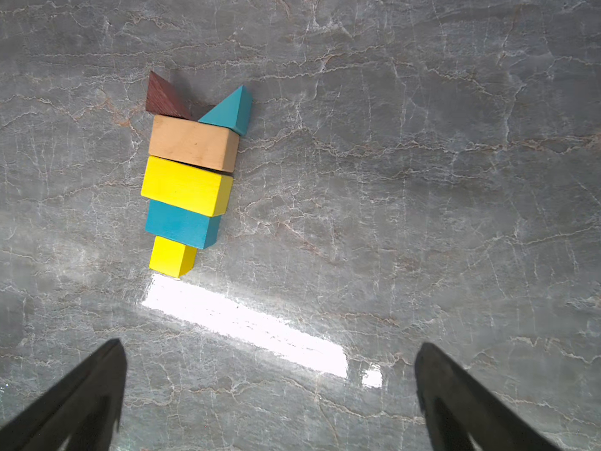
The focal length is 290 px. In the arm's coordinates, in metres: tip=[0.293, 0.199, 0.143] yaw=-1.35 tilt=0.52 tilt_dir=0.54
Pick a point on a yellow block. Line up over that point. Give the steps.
Yellow block: pixel (190, 178)
Where the gripper would land: (298, 269)
Offset right in the image ≈ -0.078 m
Offset up in the image ≈ 0.065 m
Image right, in the arm's axes = (cos(yaw), sin(yaw)) = (cos(-1.35), sin(-1.35)) = (0.219, -0.976)
Image up, in the arm's axes = (-sin(yaw), cos(yaw)) = (0.976, 0.219)
Move = offset right × image right + offset up × image up = -0.078 × (0.219, -0.976) + 0.065 × (0.976, 0.219) = (0.046, 0.090) m
Target = tip + move = (0.293, 0.199) + (0.046, 0.090) = (0.339, 0.289) m
Distance to move = √(0.046² + 0.090²) = 0.101 m
Lined up before moving (within 0.02 m)? 0.101 ≥ 0.02, so no
